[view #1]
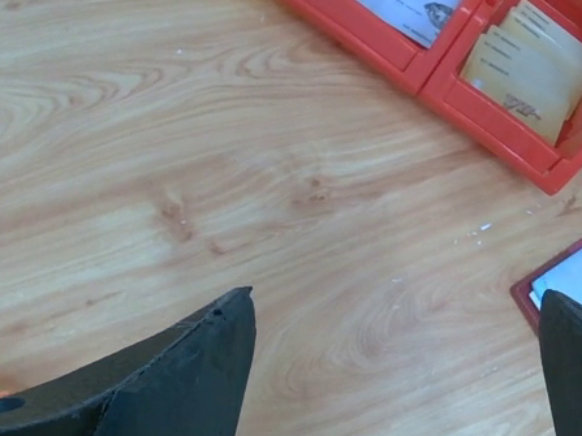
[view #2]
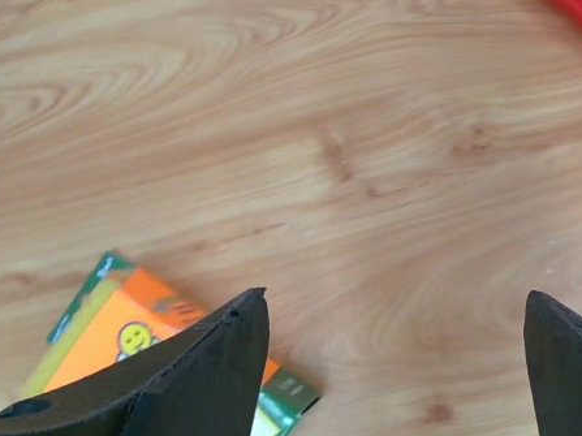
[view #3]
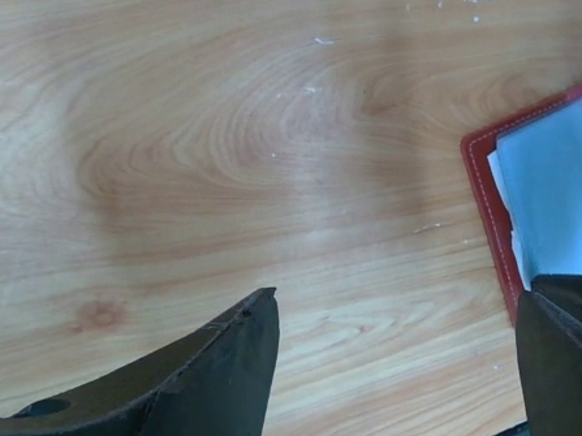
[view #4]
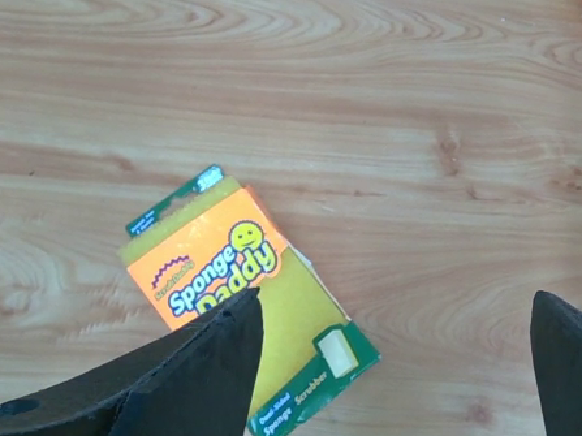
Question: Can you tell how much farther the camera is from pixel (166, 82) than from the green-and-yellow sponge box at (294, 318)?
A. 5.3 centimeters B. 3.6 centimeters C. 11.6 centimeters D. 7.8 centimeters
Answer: C.

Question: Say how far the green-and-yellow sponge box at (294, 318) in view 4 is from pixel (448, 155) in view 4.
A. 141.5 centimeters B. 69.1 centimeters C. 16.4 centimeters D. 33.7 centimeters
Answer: C.

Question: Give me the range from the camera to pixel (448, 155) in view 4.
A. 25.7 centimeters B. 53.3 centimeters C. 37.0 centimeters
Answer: C.

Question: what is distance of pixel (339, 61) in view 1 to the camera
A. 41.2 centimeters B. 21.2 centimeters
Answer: A.

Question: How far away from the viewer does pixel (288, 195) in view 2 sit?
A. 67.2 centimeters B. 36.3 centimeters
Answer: B.

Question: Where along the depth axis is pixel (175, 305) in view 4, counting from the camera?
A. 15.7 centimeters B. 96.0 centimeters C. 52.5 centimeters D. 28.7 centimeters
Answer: D.

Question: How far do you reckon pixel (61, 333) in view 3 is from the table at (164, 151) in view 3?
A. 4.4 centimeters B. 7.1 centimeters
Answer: B.

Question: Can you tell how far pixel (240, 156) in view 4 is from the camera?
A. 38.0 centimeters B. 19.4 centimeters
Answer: A.

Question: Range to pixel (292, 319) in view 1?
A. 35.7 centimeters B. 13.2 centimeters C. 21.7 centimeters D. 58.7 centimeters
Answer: A.

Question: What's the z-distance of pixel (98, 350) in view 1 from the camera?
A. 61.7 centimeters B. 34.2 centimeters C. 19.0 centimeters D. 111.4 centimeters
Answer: B.

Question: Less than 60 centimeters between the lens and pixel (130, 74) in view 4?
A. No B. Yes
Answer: B.

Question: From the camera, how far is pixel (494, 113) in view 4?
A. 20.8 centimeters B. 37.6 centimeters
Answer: B.

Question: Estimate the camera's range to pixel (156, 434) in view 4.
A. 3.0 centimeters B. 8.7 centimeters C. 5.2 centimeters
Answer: B.

